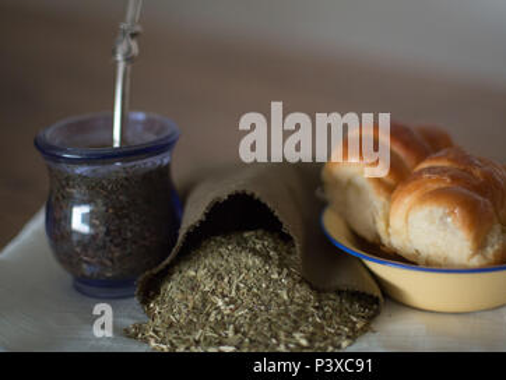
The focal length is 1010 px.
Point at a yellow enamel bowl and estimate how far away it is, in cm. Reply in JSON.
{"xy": [447, 280], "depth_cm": 55.4}
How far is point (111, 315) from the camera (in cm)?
58.1
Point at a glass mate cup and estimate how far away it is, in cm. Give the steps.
Pixel: (111, 199)
Edge pixels: (109, 113), (111, 296)
Size in pixels = √((111 − 109)² + (296 − 113)²) = 183 px
Actual size ≈ 10.7 cm
Distance from the camera = focal length × actual size ÷ size in pixels = 1010 × 10.7 ÷ 183 = 59.1 cm
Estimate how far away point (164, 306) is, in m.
0.570
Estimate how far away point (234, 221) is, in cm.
62.5
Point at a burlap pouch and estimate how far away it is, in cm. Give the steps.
Pixel: (264, 211)
Edge pixels: (186, 206), (376, 284)
Size in pixels = √((376 − 186)² + (284 − 206)²) = 205 px
Actual size ≈ 12.5 cm
Distance from the camera = focal length × actual size ÷ size in pixels = 1010 × 12.5 ÷ 205 = 61.6 cm
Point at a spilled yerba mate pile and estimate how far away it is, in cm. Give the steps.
Pixel: (249, 301)
Edge pixels: (154, 298), (378, 306)
Size in pixels = √((378 − 154)² + (306 − 298)²) = 224 px
Actual size ≈ 12.4 cm
Distance from the camera = focal length × actual size ÷ size in pixels = 1010 × 12.4 ÷ 224 = 55.9 cm
